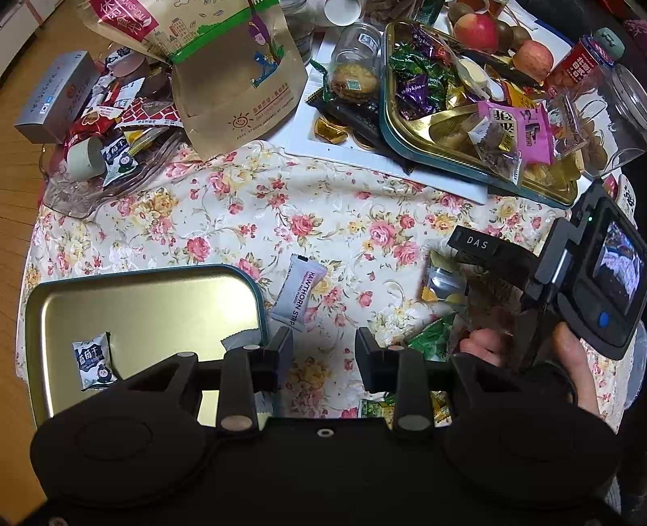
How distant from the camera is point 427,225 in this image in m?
0.302

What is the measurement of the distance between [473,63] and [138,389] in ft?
1.269

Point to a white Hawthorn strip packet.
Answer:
[298,291]

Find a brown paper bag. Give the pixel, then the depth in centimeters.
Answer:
[239, 73], 23.0 centimeters

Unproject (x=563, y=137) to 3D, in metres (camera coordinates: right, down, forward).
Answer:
(0.310, -0.165, 0.279)

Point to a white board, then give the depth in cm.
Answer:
[384, 161], 29.1 cm

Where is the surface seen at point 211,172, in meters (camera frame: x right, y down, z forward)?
(-0.110, -0.087, 0.264)

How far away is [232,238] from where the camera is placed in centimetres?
28.2

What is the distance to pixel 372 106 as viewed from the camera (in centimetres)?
29.2

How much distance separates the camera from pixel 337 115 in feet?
0.955

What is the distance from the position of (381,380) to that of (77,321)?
13.22 inches

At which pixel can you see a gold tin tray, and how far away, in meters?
(141,299), 0.263 meters

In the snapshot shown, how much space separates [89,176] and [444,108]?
38.6 cm

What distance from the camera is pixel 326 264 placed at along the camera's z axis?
0.285m

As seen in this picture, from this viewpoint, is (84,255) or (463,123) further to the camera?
(84,255)

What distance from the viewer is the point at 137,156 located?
0.264m

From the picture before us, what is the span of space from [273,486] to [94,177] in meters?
0.376

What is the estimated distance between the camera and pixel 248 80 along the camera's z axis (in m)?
0.240

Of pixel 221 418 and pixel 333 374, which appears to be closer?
pixel 221 418

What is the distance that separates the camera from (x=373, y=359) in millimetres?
106

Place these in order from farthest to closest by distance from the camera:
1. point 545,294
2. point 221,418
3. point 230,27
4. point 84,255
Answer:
point 84,255 > point 230,27 > point 545,294 > point 221,418
